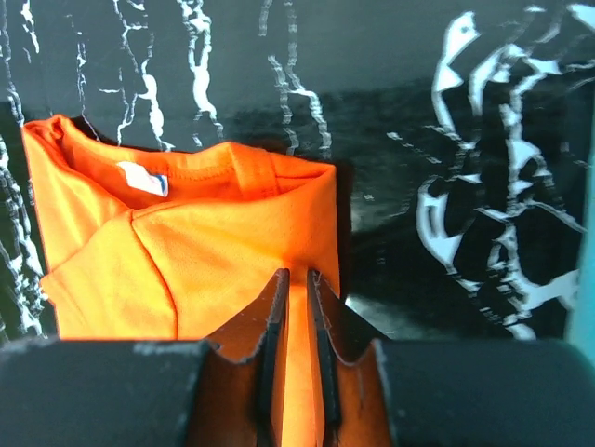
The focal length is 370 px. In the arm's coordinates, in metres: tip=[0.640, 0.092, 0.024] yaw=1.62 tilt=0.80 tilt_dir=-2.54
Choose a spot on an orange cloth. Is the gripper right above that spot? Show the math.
Orange cloth: pixel (145, 264)
Spot straight below the gripper: (296, 274)
Gap right in the picture ≈ -0.078 m
Gap up in the picture ≈ -0.004 m
Picture right, in the arm's axes = (cos(yaw), sin(yaw)) = (cos(1.62), sin(1.62)) = (-0.049, 0.999)
Picture up, in the arm's axes = (-sin(yaw), cos(yaw)) = (-0.999, -0.049)
Move = gap right × picture right + gap up × picture up = -0.078 × (-0.049, 0.999) + (-0.004) × (-0.999, -0.049) = (0.008, -0.078) m
Goal = tip + move = (0.640, 0.092) + (0.008, -0.078) = (0.648, 0.014) m
Distance to move = √(0.008² + (-0.078)²) = 0.078 m
Lined up (within 0.02 m)? 0.078 ≥ 0.02, so no
